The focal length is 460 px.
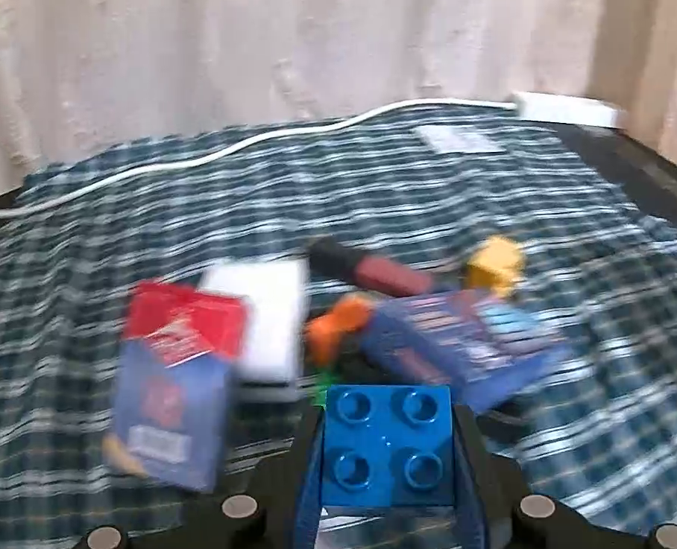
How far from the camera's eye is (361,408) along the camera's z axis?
10.8 cm

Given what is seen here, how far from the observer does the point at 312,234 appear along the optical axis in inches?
13.73

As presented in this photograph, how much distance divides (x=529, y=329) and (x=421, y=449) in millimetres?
142

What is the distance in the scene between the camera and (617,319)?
26.2 centimetres

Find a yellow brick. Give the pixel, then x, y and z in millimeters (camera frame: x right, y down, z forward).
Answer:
(496, 262), at (97, -8, 270)

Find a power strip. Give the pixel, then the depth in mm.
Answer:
(570,109), 547 mm

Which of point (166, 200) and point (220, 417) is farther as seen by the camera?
point (166, 200)

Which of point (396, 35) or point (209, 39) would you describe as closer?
point (209, 39)

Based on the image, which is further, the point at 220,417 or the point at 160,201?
the point at 160,201

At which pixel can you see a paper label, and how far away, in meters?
(458, 139), 0.487 meters

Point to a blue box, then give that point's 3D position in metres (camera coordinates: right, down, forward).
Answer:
[466, 340], at (0.053, 0.027, 0.184)

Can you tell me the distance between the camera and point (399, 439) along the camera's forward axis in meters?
0.101

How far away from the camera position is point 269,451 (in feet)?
0.686

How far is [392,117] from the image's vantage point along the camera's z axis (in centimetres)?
53.7

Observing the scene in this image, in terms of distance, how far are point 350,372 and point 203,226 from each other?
0.210 m

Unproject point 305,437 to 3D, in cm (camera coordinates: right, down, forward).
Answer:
(-0.8, 3.5, 9.5)

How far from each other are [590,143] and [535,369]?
16.94 inches

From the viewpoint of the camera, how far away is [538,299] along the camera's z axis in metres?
0.279

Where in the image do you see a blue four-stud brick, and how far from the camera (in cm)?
(388, 437), 10.2 cm

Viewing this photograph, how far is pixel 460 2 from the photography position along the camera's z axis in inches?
17.80

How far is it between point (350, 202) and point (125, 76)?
0.972ft

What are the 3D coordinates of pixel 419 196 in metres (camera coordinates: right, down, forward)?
(0.070, -0.069, 0.391)

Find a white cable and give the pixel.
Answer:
[167, 166]
